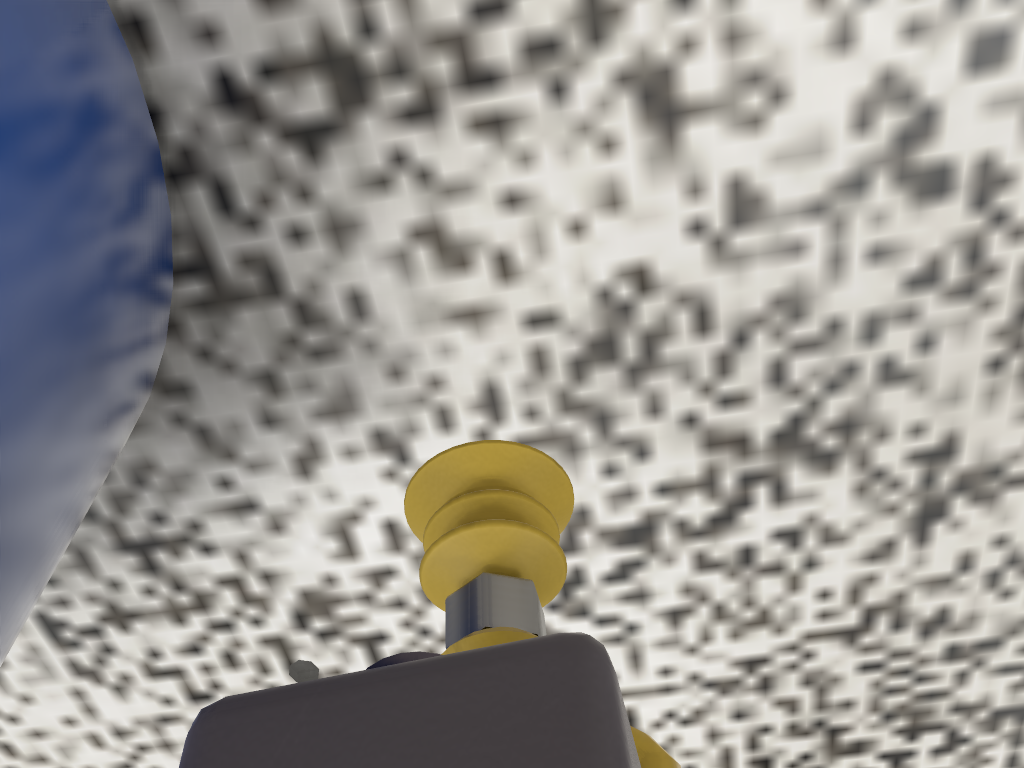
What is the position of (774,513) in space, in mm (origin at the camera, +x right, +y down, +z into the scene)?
(52, 26, 181)

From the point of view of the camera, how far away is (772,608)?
196mm

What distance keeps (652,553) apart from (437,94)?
10.1 cm

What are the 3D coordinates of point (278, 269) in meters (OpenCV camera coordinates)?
(-0.038, -0.019, 0.151)

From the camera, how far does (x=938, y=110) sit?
13.7 cm

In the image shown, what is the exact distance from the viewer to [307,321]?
15.6 centimetres

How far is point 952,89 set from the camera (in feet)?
0.443

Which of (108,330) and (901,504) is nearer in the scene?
(108,330)

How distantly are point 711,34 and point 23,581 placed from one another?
11.5 cm

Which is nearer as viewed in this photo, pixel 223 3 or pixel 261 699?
pixel 261 699

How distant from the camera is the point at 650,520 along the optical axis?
18.2 centimetres

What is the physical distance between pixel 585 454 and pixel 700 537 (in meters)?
0.032

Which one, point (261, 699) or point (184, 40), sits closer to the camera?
point (261, 699)

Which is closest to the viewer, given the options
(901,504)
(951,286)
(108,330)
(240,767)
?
(240,767)

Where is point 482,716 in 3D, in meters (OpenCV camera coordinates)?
(-0.002, 0.022, 0.061)

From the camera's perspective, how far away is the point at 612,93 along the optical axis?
13.5 cm

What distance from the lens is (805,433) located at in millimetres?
170

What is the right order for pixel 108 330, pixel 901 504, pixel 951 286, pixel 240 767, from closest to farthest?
pixel 240 767 → pixel 108 330 → pixel 951 286 → pixel 901 504

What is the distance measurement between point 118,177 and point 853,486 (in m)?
0.139

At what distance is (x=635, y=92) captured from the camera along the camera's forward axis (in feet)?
0.443

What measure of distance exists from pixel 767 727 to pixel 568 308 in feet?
0.413

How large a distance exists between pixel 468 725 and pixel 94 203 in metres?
0.085

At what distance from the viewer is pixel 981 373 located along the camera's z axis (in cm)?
16.3
